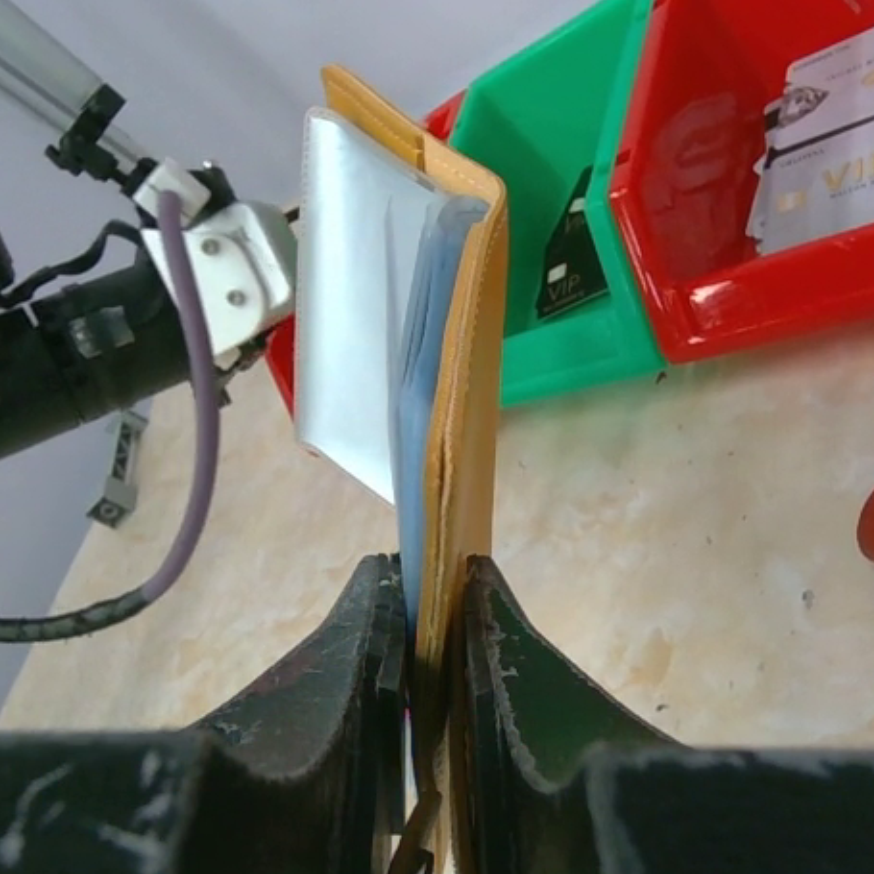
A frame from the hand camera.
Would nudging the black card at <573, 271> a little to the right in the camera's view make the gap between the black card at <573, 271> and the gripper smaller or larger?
larger

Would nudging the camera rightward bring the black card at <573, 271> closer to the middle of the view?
yes

